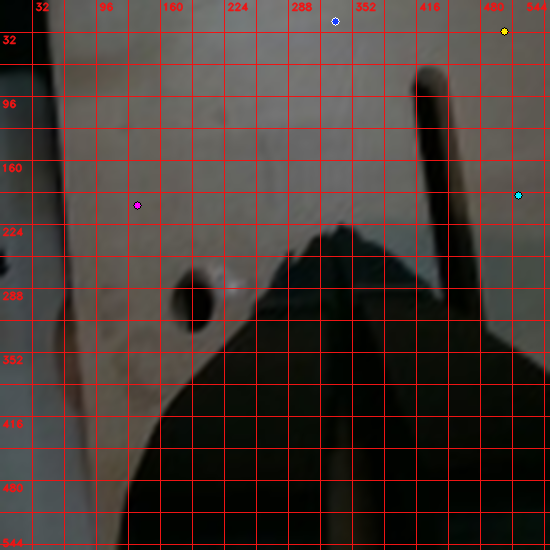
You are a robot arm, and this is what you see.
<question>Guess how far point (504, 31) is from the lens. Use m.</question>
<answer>0.144 m</answer>
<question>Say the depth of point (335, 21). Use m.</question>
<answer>0.141 m</answer>
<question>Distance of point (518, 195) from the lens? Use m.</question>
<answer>0.143 m</answer>
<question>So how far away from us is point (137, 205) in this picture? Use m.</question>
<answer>0.134 m</answer>
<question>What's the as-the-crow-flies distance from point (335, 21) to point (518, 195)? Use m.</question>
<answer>0.043 m</answer>
